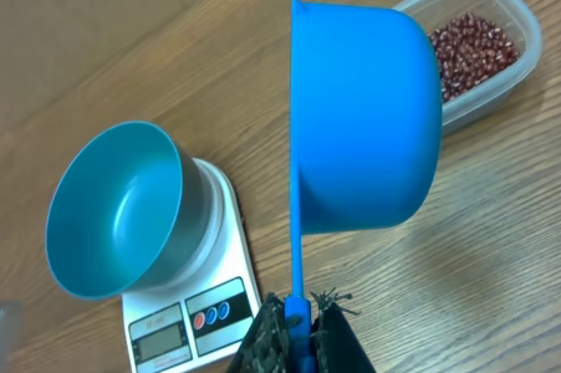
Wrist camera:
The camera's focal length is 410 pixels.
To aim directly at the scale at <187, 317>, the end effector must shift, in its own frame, down.
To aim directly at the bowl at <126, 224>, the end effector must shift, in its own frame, down.
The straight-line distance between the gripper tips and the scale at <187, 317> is 340 mm.
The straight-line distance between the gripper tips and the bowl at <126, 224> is 401 mm.
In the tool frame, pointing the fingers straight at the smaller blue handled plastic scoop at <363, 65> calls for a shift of 12 mm right and 54 mm up.
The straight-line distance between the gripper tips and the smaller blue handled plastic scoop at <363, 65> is 62 mm.
